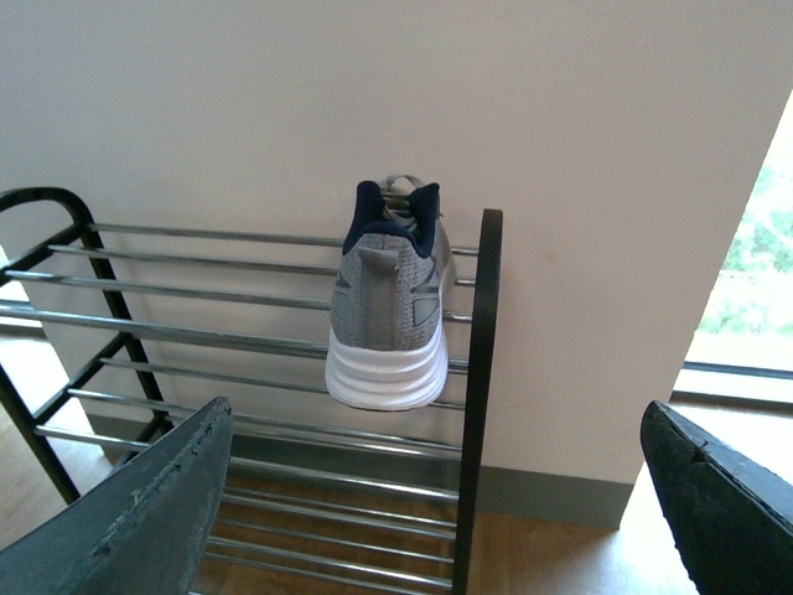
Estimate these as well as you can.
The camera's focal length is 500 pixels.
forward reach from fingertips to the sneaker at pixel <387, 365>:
18 centimeters.
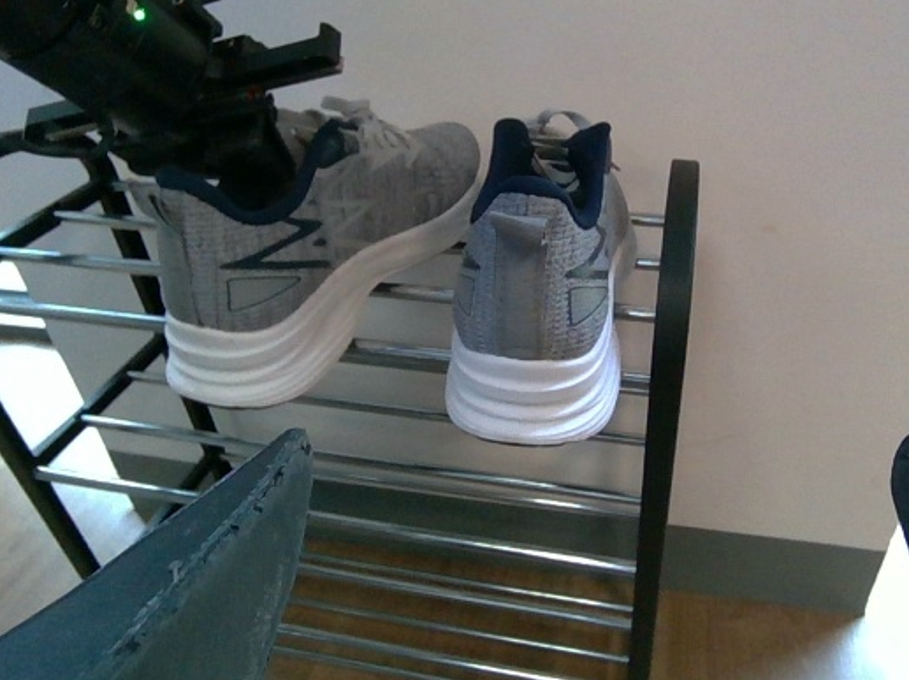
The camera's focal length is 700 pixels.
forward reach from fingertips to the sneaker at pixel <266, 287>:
21 centimeters.
